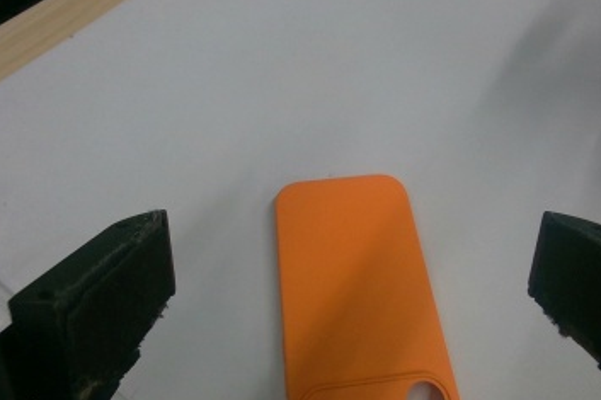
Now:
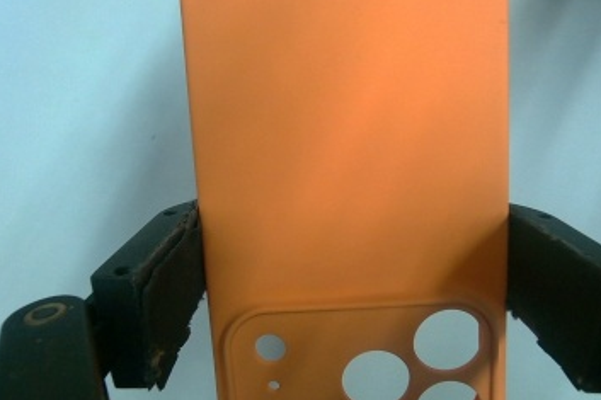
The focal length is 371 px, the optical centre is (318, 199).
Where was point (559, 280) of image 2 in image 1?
on the gripper
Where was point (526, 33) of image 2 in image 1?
out of view
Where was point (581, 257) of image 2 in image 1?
on the gripper
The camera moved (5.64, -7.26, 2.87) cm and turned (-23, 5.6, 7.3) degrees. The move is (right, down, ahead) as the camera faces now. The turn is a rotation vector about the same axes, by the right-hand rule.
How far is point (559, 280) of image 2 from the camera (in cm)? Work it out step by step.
Match in image 1: it moves with the camera, so can't triangulate
Estimated depth ~ 6.7 cm
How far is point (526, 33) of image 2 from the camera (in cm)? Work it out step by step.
Match in image 1: out of view, so can't triangulate
Estimated depth ~ 19.1 cm
